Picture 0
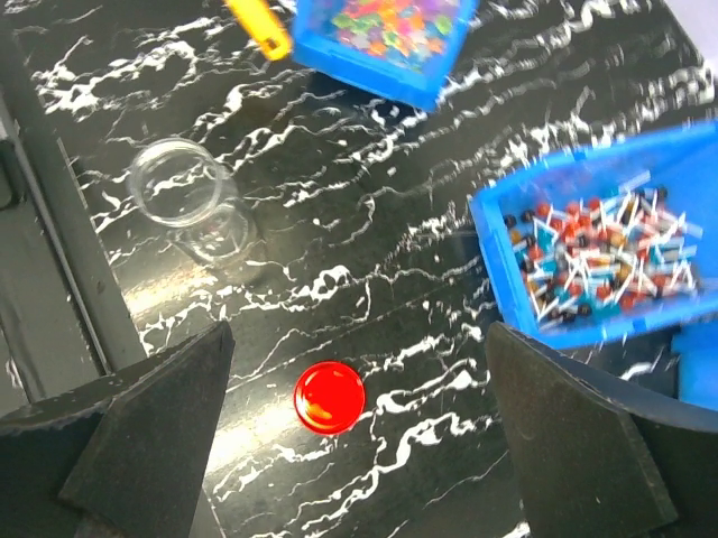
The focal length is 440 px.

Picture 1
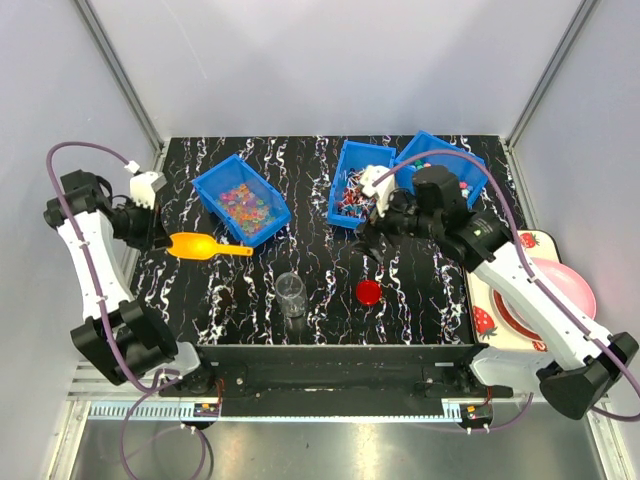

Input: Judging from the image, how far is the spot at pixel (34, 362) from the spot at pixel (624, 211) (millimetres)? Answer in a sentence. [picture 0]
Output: I get 587 mm.
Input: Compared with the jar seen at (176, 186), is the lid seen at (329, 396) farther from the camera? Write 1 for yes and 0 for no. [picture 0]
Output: 1
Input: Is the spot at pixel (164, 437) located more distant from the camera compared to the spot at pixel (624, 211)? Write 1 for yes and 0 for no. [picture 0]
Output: 0
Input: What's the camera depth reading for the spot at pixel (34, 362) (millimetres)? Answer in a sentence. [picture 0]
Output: The spot at pixel (34, 362) sits about 390 mm away.
